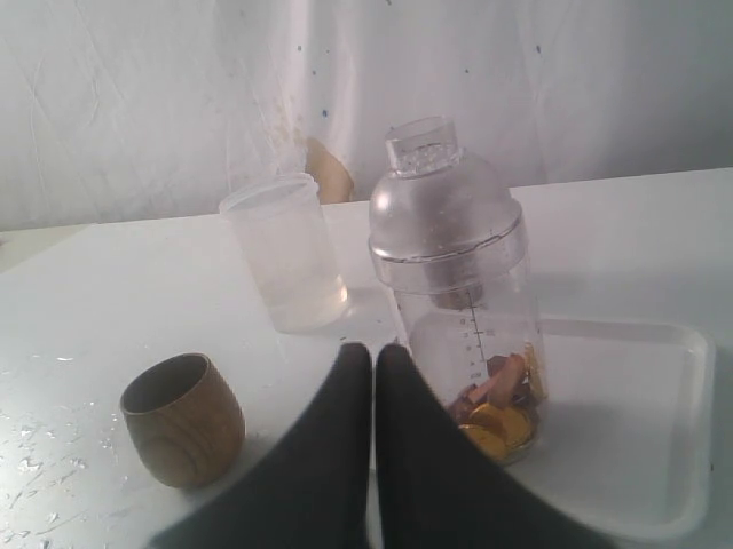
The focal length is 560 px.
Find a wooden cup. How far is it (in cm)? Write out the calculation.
Location: (184, 418)
Edge pixels: (156, 364), (213, 480)
Size in the image = sqrt((213 - 156)^2 + (480 - 364)^2) = 129 px
True size: about 9.7 cm
Distance from the camera = focal length * true size / size in the image = 560 * 9.7 / 129 = 42.1 cm
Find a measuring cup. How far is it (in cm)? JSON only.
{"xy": [458, 297], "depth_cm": 29.9}
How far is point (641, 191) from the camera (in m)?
0.641
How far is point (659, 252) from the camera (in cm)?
51.6
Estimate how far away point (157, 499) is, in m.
0.415
